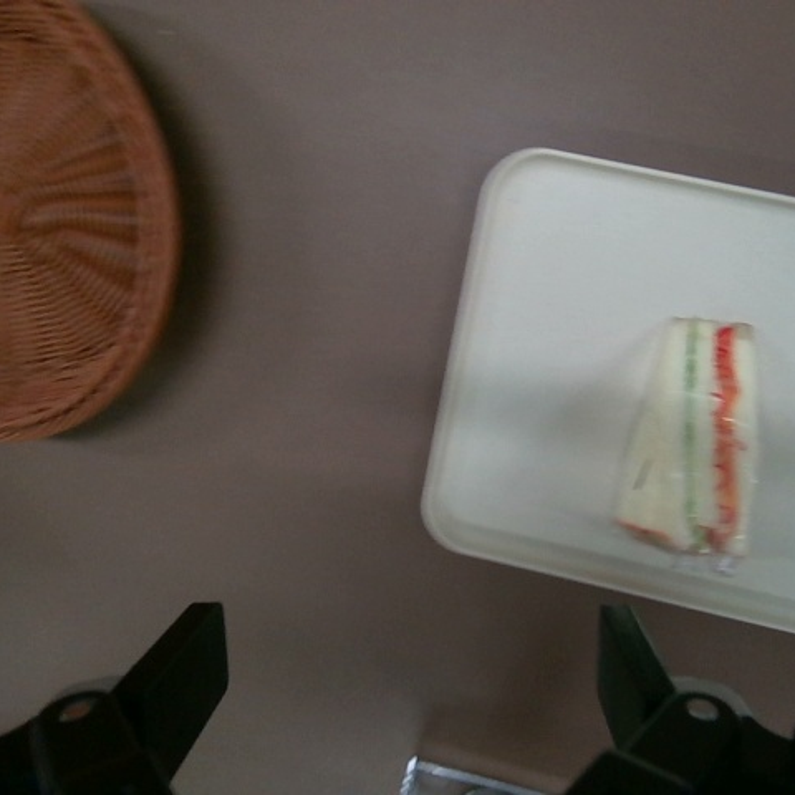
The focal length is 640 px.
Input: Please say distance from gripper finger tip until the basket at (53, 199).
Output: 409 millimetres
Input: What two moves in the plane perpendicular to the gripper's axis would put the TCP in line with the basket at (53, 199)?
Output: 256 millimetres to the left and 143 millimetres up
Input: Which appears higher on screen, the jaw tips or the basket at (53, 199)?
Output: the basket at (53, 199)
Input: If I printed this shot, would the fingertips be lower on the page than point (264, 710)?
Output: no
